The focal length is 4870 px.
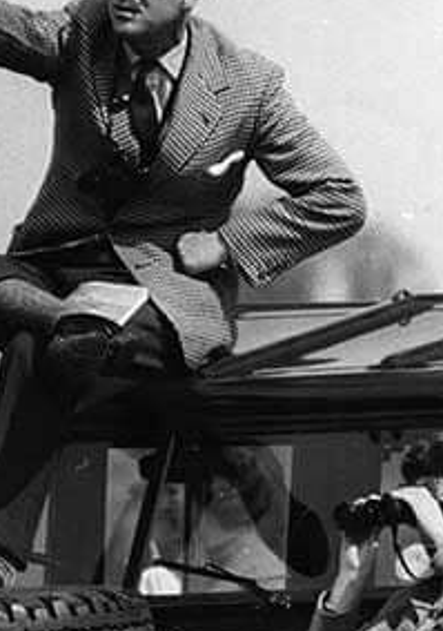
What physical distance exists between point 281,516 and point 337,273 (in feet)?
14.1

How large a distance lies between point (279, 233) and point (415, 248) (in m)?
4.16

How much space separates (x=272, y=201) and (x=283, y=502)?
0.99 meters

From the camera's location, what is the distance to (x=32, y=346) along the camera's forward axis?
1206 cm

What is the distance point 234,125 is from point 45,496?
1077 mm

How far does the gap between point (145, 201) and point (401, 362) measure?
0.82 m

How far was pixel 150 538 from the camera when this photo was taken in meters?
12.3

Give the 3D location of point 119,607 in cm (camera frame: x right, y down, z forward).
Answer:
(-23, 65, 1090)

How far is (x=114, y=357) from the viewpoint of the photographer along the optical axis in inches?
479

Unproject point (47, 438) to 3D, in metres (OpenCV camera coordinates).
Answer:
(-0.43, 0.31, 12.19)

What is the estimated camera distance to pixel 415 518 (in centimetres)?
1049

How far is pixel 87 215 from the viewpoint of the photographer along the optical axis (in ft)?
41.0

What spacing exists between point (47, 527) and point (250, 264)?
86 cm

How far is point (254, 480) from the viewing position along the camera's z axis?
40.1 ft

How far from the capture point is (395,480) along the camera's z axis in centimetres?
1191

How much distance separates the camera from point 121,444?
41.1 feet

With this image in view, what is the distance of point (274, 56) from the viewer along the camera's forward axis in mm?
16417

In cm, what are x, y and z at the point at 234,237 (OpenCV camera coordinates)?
(3, -20, 1262)
